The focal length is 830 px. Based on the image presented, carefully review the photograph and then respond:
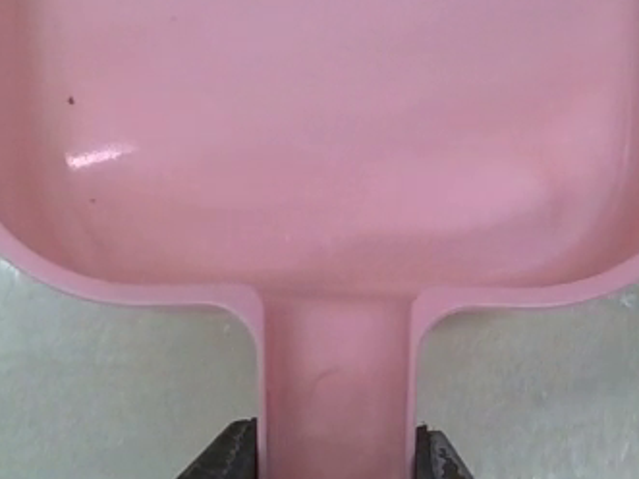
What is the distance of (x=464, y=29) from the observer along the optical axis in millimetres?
176

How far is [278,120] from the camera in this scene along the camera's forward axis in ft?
0.591

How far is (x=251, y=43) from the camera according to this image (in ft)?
0.594

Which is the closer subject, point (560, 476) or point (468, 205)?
point (468, 205)

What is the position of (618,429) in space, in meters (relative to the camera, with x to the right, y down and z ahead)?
(0.076, 0.048, 0.201)

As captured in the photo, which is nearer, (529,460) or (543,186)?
(543,186)

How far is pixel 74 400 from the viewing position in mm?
202

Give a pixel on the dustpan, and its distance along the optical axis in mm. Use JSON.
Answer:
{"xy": [334, 87], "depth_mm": 179}

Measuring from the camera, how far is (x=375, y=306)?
0.446 ft

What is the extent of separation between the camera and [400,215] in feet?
0.578

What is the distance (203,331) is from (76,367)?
32 millimetres

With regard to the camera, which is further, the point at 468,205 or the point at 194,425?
the point at 194,425

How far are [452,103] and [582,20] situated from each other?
0.104ft

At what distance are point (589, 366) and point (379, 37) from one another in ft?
0.312

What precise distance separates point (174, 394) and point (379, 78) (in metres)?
0.089

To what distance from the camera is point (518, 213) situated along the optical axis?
0.173m

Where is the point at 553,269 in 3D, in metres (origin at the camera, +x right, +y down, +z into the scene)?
(0.049, 0.006, 0.170)

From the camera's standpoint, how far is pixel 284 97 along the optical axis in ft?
0.591
